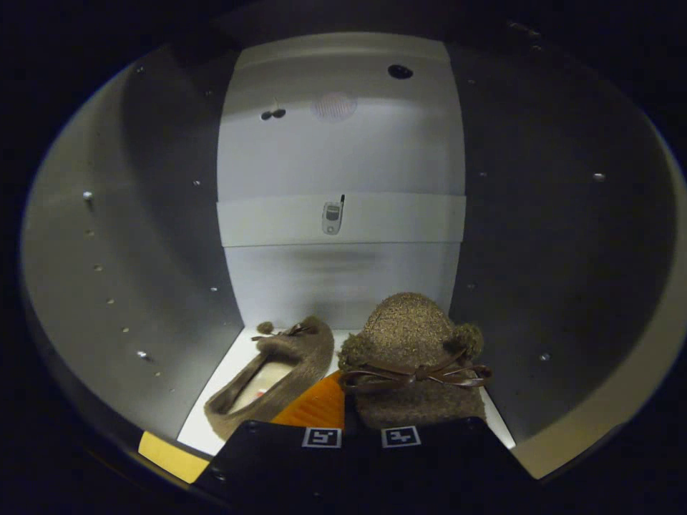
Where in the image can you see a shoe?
(416, 351)

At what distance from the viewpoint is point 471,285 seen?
276 mm

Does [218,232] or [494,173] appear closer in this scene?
[494,173]

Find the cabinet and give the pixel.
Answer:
(136, 236)

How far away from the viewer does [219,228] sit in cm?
29.4

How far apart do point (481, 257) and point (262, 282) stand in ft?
0.983

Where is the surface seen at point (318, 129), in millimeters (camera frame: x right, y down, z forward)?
(-35, -185, 253)

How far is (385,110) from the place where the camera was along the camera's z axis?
242mm

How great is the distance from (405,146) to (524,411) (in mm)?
367

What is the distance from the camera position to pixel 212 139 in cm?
24.1

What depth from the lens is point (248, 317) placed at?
1.156ft

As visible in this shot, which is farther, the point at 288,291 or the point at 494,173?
the point at 288,291

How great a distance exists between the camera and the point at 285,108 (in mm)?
241

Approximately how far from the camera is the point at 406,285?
32.7 cm

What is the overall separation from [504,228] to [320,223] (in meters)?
0.216

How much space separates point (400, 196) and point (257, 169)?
0.619ft

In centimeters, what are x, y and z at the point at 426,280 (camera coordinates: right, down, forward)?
(12.1, 3.7, 32.4)

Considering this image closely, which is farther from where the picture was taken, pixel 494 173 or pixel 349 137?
pixel 349 137

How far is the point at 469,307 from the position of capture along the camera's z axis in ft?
0.921
